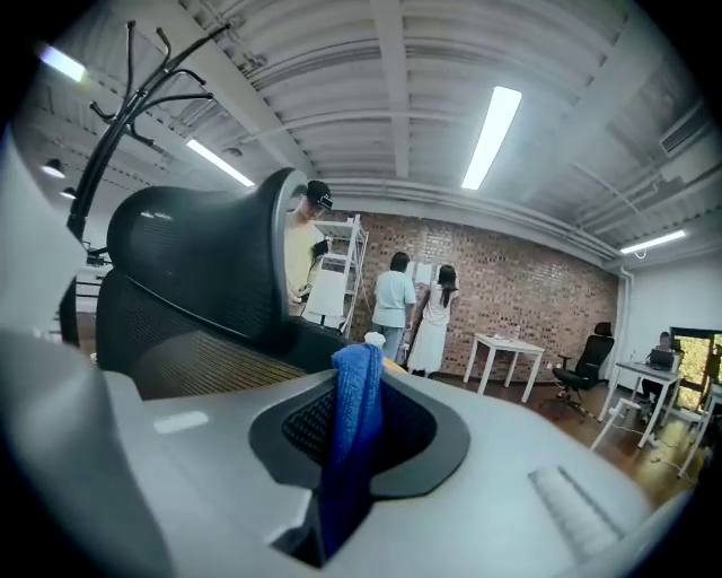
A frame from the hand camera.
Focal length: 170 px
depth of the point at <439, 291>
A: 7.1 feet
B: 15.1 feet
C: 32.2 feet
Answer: A
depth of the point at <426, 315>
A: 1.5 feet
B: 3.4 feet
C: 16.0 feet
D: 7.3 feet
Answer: D
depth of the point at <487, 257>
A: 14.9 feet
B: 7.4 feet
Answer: B
